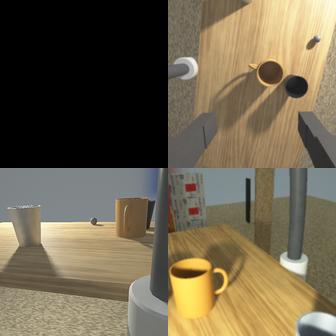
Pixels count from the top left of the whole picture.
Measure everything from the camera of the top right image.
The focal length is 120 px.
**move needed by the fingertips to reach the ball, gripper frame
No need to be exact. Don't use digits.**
Eight inches to the right / five inches up / fourteen inches forward

